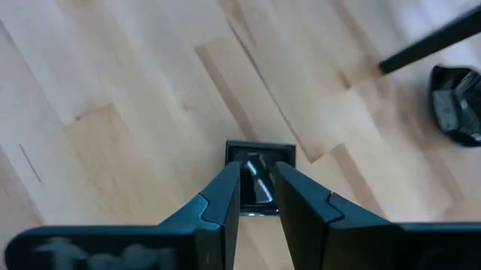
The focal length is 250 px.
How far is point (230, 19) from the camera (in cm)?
24.4
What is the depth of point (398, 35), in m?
0.283
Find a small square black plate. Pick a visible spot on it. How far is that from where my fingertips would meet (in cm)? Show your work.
Where the fingertips would meet: at (263, 175), depth ≈ 10.9 cm
Small square black plate: at (258, 154), depth ≈ 21.7 cm
Ahead = object depth - fingertip depth = 21.7 - 10.9 = 10.8 cm
Right of the fingertips ≈ 0.6 cm
Down from the fingertips ≈ 0.0 cm
Total distance = sqrt(ahead^2 + right^2 + down^2) = sqrt(10.8^2 + 0.6^2 + 0.0^2) = 10.8 cm
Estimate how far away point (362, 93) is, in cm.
26.5
